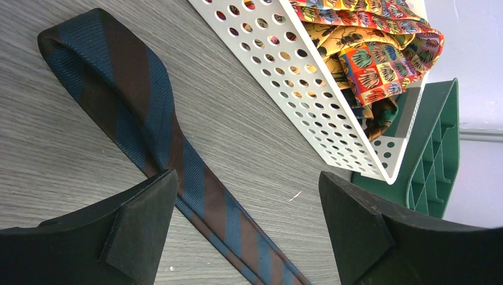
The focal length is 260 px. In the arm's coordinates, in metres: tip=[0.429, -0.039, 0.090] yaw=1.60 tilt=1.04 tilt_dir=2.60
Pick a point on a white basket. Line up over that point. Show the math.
White basket: pixel (318, 112)
Going straight down, the gripper lands at: (188, 163)
Offset right in the picture ≈ 0.106 m
Offset up in the picture ≈ 0.041 m
Picture right, in the arm's axes = (cos(yaw), sin(yaw)) = (cos(1.60), sin(1.60)) = (-0.029, 1.000)
Picture up, in the arm's axes = (-sin(yaw), cos(yaw)) = (-1.000, -0.029)
Move = offset right × picture right + offset up × picture up = 0.106 × (-0.029, 1.000) + 0.041 × (-1.000, -0.029) = (-0.044, 0.105) m
New position = tip + move = (0.429, -0.039) + (-0.044, 0.105) = (0.385, 0.066) m
Length of the move = √((-0.044)² + 0.105²) = 0.114 m
Lined up before the move (within 0.02 m)? 0.114 ≥ 0.02, so no
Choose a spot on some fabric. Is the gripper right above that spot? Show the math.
Fabric: pixel (112, 75)
Going straight down, the gripper lands at: (188, 163)
Offset right in the picture ≈ -0.056 m
Offset up in the picture ≈ 0.057 m
Picture right, in the arm's axes = (cos(yaw), sin(yaw)) = (cos(1.60), sin(1.60)) = (-0.029, 1.000)
Picture up, in the arm's axes = (-sin(yaw), cos(yaw)) = (-1.000, -0.029)
Move = offset right × picture right + offset up × picture up = -0.056 × (-0.029, 1.000) + 0.057 × (-1.000, -0.029) = (-0.055, -0.058) m
New position = tip + move = (0.429, -0.039) + (-0.055, -0.058) = (0.374, -0.097) m
Length of the move = √((-0.055)² + (-0.058)²) = 0.080 m
Lined up (within 0.02 m)? 0.080 ≥ 0.02, so no
